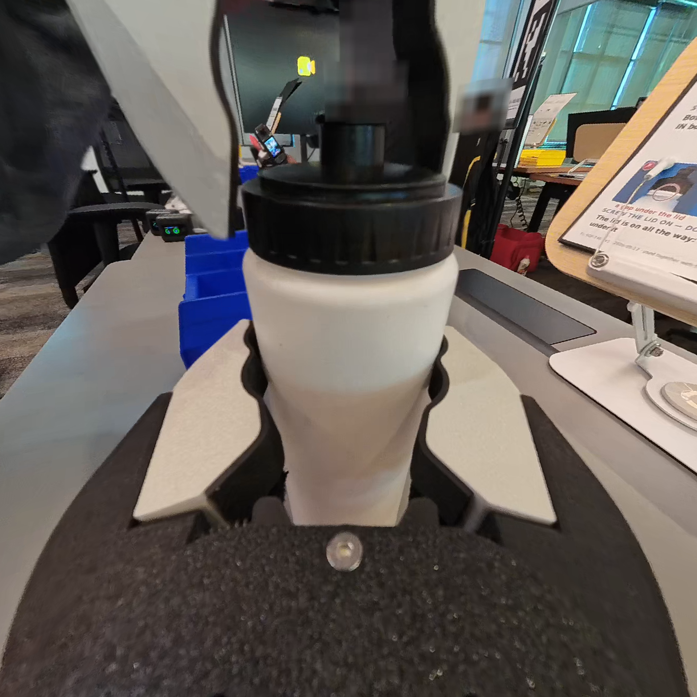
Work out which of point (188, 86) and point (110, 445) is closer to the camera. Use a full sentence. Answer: Looking at point (188, 86) and point (110, 445), what sits nearer the lens is point (188, 86).
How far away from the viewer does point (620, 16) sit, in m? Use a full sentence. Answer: Point (620, 16) sits 4.597 m from the camera.
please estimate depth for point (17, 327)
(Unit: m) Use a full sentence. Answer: The estimated depth of point (17, 327) from the camera is 1.632 m.
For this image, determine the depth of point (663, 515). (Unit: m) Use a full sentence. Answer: The scene depth at point (663, 515) is 0.207 m.
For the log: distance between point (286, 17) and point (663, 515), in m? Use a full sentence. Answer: Measured point to point, point (286, 17) and point (663, 515) are 4.207 m apart.
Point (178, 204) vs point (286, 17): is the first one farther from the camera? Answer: nope
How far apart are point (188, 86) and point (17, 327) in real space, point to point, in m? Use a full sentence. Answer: The distance separating point (188, 86) and point (17, 327) is roughly 2.407 m.
